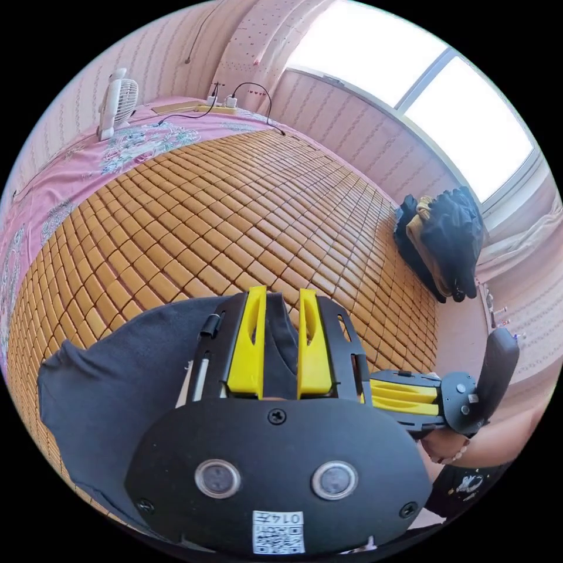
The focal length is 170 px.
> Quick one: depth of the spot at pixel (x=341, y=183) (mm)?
413mm
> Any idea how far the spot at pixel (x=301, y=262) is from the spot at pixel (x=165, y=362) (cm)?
21.5cm
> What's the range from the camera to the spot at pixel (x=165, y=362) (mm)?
129mm
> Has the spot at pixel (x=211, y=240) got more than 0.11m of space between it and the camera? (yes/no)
Yes
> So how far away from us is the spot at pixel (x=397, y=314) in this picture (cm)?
27.9cm
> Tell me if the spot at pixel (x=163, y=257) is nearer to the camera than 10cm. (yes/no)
No
